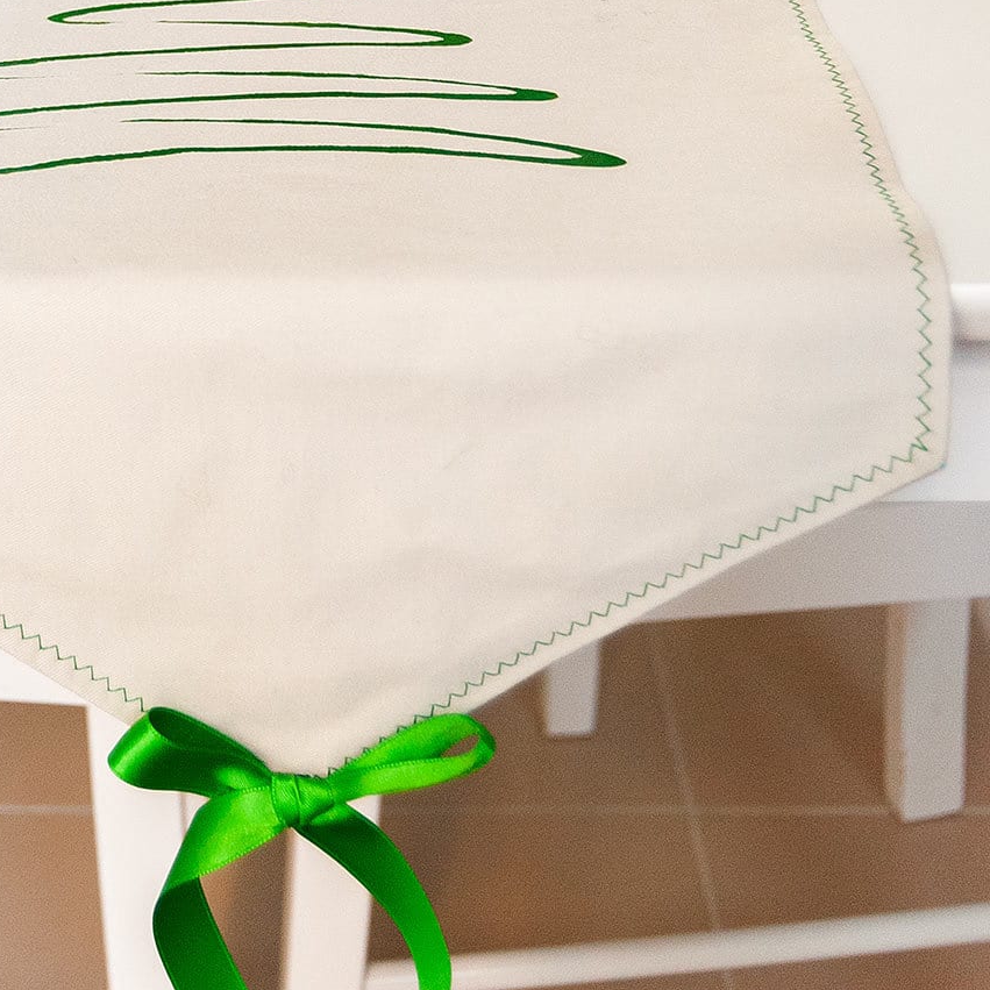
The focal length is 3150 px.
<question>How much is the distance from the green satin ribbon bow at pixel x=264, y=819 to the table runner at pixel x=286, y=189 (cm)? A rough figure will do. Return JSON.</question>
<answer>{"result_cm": 19}</answer>
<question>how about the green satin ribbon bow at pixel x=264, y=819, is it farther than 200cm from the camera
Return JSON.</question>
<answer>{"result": false}</answer>
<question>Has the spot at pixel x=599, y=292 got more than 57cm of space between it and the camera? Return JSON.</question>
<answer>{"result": true}</answer>
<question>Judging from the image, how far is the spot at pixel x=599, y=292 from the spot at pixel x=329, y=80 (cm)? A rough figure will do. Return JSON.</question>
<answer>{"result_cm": 12}</answer>
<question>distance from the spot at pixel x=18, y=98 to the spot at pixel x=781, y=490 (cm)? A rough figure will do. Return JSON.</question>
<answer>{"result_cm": 25}</answer>
